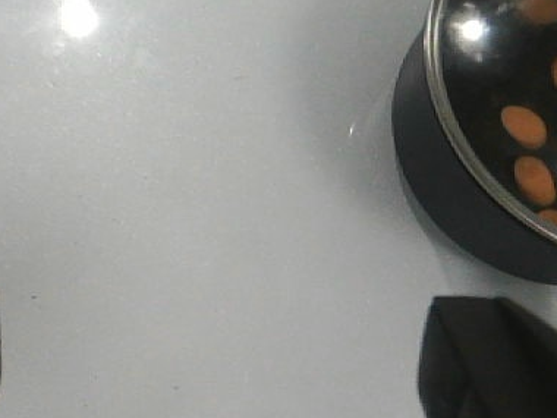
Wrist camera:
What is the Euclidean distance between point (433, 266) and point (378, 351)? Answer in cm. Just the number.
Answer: 5.1
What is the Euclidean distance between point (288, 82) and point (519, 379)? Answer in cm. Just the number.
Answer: 30.2
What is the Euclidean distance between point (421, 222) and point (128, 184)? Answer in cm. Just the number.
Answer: 15.1
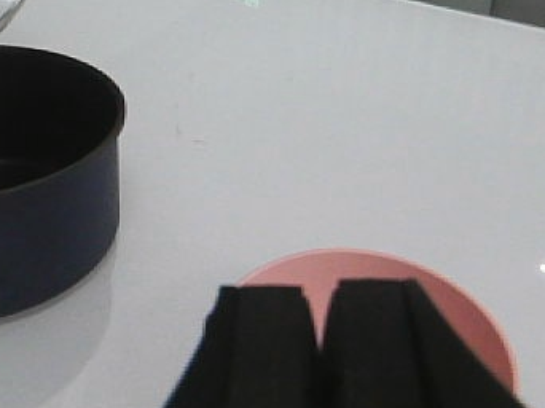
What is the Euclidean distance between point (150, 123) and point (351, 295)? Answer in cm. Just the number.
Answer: 51.4
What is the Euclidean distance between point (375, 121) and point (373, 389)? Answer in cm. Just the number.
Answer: 55.1
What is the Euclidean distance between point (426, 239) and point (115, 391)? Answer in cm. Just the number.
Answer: 21.9
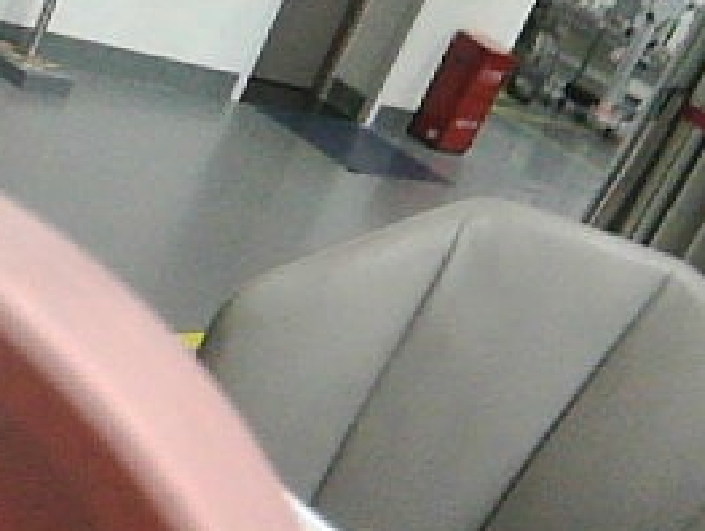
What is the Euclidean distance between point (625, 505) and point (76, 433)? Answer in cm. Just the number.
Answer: 83.1
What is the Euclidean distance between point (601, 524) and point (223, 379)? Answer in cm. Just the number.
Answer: 29.1
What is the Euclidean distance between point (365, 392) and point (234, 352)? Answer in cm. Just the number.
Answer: 10.9
